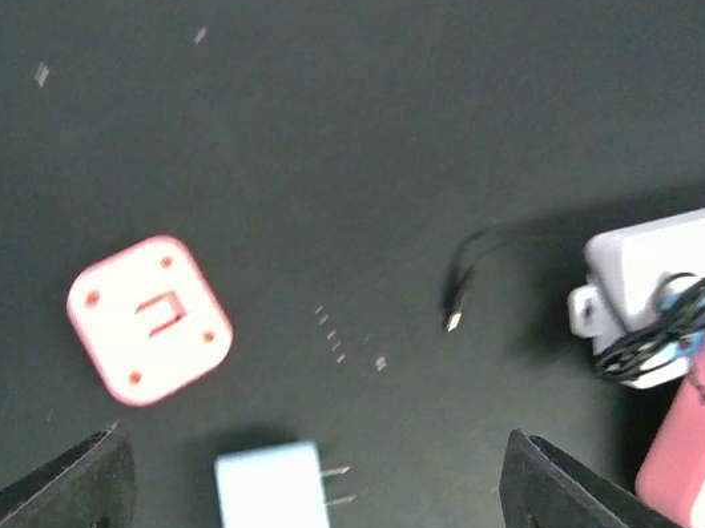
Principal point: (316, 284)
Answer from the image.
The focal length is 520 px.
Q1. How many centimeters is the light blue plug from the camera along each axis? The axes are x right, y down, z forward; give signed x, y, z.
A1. (-1.7, 8.9, 21.3)

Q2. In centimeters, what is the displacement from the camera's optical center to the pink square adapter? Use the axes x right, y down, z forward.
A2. (-7.4, 1.5, 23.2)

